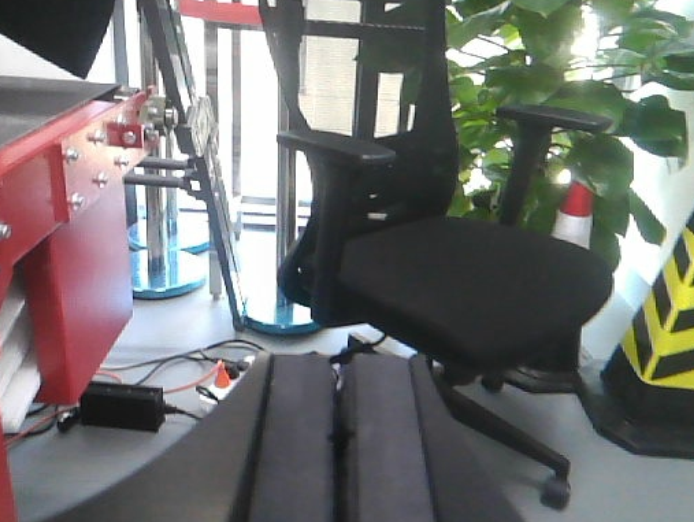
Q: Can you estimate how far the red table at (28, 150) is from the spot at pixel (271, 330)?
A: around 1.25 metres
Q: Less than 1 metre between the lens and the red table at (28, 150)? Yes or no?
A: yes
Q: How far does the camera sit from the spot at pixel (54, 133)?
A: around 0.76 metres
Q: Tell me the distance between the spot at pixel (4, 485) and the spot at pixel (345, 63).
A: around 1.07 metres
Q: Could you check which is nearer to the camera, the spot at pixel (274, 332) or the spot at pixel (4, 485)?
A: the spot at pixel (4, 485)
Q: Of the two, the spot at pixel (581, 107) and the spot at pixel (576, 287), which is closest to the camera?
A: the spot at pixel (576, 287)
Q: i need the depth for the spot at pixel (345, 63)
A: around 1.44 metres
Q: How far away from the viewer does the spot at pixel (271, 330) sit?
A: around 1.89 metres
